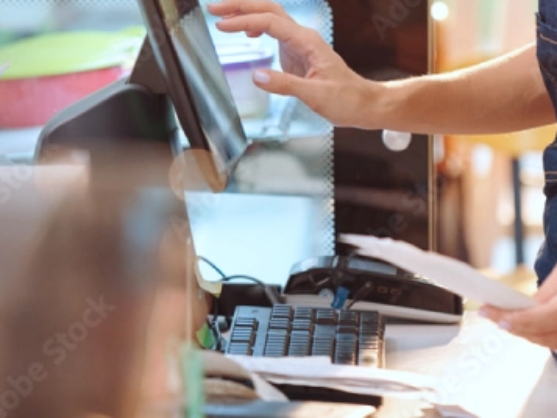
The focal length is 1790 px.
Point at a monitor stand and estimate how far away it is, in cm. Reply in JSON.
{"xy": [114, 117], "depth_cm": 206.0}
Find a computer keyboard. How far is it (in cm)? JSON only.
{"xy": [309, 334], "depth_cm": 220.8}
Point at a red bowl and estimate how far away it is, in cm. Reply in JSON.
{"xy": [42, 95], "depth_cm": 259.0}
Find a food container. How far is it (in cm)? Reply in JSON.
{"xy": [52, 74], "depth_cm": 257.2}
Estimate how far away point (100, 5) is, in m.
2.556
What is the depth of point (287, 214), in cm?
264.2
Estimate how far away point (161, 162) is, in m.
2.068
